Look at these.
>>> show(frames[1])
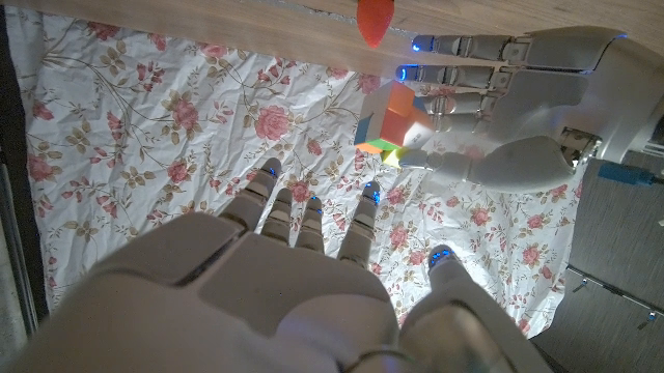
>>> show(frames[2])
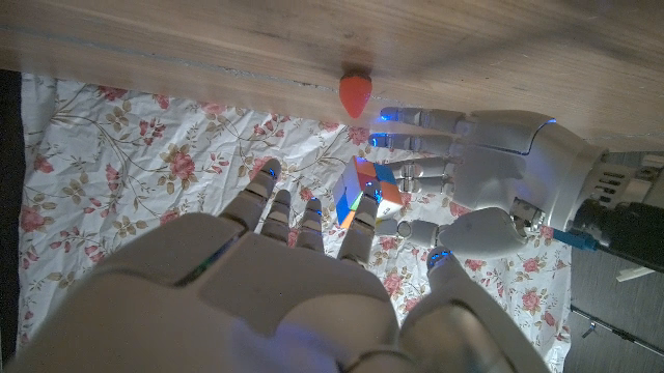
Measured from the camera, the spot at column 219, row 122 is 22.1 inches away.
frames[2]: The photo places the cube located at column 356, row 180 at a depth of 8.7 inches.
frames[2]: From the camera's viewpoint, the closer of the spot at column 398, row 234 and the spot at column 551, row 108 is the spot at column 398, row 234.
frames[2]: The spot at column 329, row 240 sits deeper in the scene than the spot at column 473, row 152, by 17.2 inches.
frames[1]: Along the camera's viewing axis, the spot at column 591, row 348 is 61.5 inches out.
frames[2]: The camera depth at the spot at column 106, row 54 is 12.2 inches.
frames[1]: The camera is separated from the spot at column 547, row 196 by 31.3 inches.
